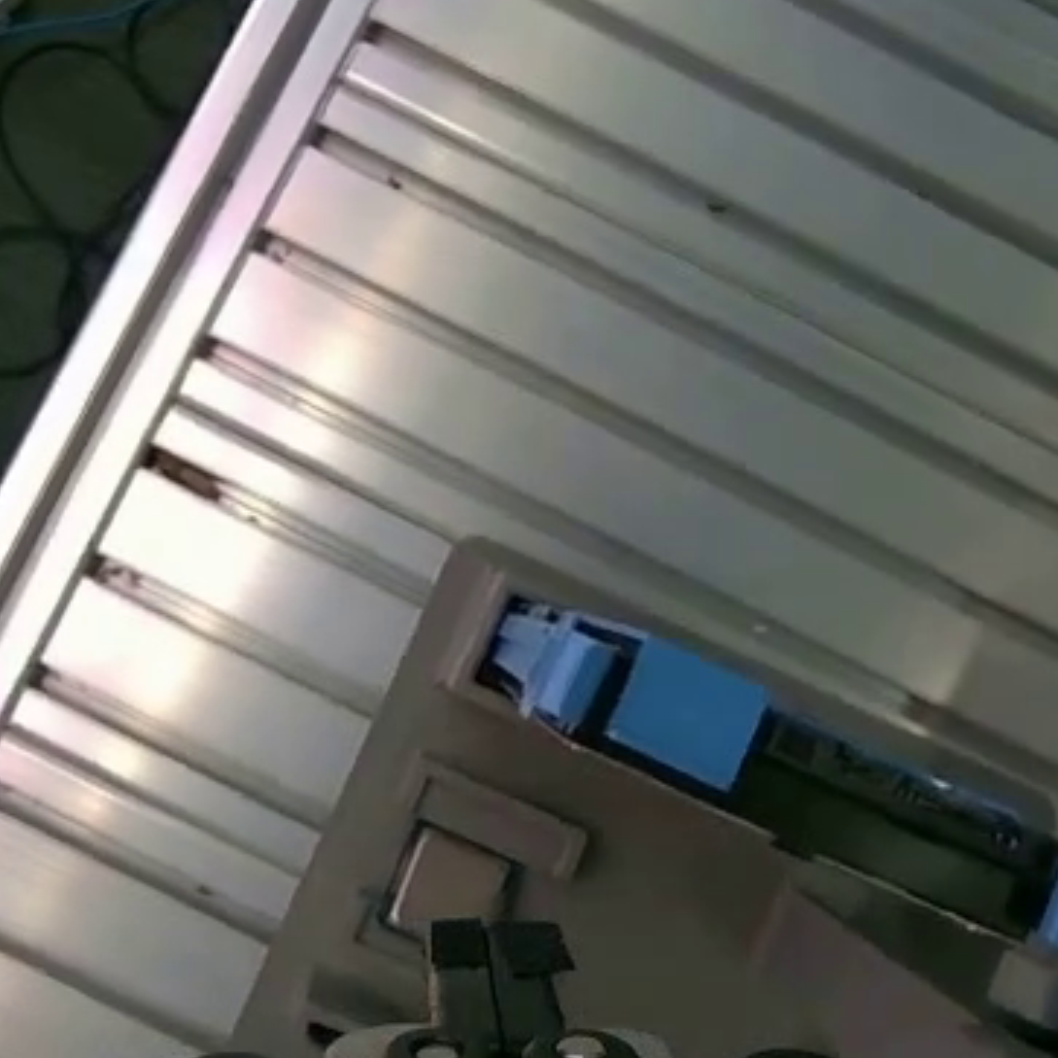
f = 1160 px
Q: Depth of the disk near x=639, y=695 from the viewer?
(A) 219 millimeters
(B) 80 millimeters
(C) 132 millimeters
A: (A) 219 millimeters
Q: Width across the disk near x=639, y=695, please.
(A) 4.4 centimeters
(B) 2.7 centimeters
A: (B) 2.7 centimeters
